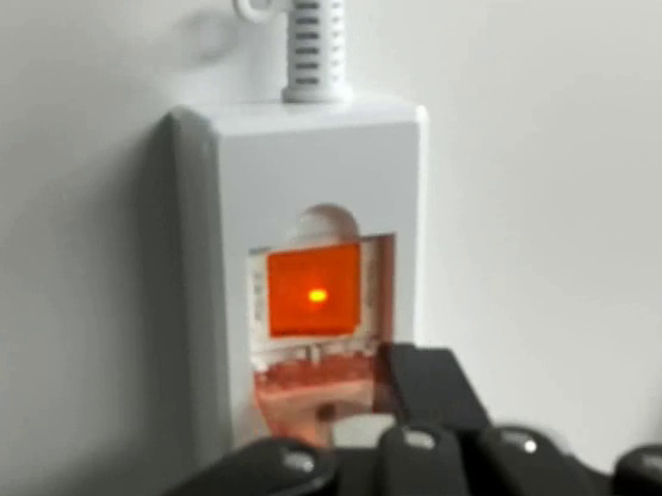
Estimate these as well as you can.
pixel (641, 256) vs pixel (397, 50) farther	Pixel (641, 256).
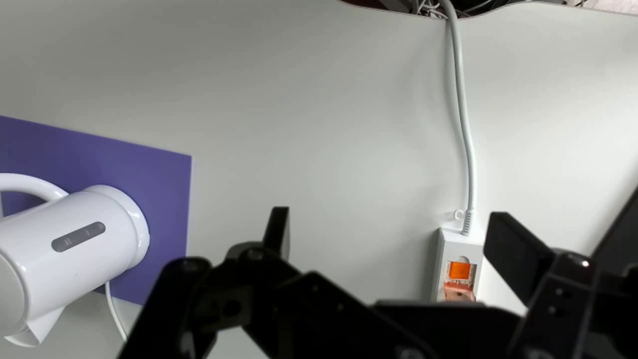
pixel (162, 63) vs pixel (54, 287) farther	Pixel (162, 63).
